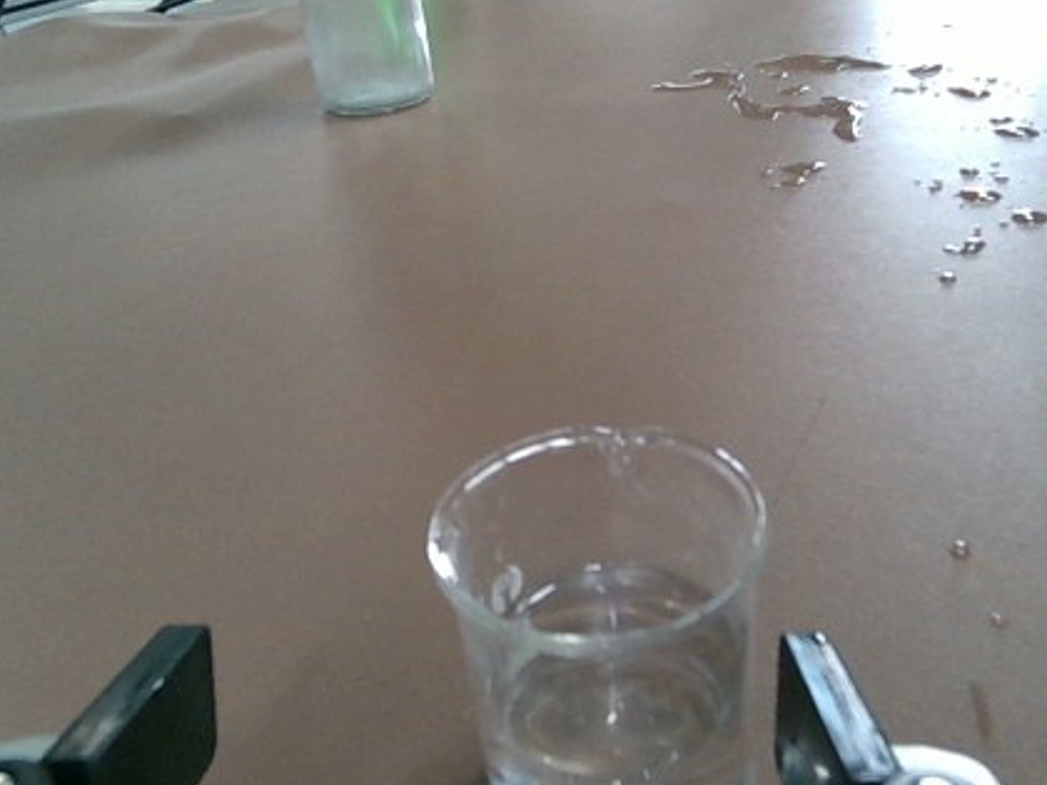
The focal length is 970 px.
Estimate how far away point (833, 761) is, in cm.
11.9
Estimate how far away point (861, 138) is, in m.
0.468
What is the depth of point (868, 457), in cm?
24.6
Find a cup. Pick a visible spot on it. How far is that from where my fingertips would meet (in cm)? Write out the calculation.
Where the fingertips would meet: pixel (504, 652), depth: about 16.4 cm
Cup: pixel (597, 551), depth: about 20.1 cm
Ahead = object depth - fingertip depth = 20.1 - 16.4 = 3.7 cm
Right of the fingertips: about 1.7 cm
Down from the fingertips: about -0.7 cm
Total distance = sqrt(ahead^2 + right^2 + down^2) = sqrt(3.7^2 + 1.7^2 + (-0.7)^2) = 4.1 cm
